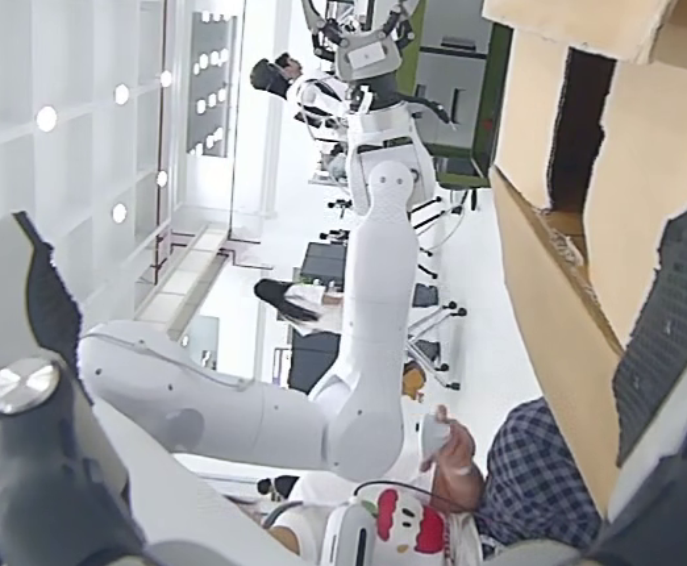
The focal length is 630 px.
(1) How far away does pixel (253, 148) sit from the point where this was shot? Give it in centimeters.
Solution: About 670.6 cm.
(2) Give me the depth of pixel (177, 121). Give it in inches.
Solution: About 276.4 in.
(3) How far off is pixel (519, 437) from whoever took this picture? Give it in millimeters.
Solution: About 992 mm.
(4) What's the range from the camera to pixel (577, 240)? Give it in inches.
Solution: About 14.1 in.
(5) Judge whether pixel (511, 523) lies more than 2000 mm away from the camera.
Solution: Nope.
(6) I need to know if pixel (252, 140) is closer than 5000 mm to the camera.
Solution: Nope.
